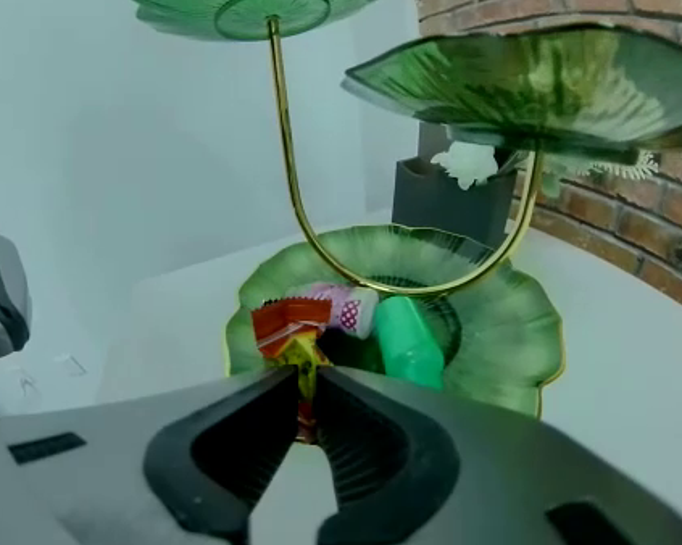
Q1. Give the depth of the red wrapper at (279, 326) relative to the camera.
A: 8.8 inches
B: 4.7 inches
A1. B

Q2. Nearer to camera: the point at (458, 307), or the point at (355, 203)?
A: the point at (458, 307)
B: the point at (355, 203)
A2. A

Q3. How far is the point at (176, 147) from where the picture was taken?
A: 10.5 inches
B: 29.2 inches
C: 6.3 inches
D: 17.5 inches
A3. D

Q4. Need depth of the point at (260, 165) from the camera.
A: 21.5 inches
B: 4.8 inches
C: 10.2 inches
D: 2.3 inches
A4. A

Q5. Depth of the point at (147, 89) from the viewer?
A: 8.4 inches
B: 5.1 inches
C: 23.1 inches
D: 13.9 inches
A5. D

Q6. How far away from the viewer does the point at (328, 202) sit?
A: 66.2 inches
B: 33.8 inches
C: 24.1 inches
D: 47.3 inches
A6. C

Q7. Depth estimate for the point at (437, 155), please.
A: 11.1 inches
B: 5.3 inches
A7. A

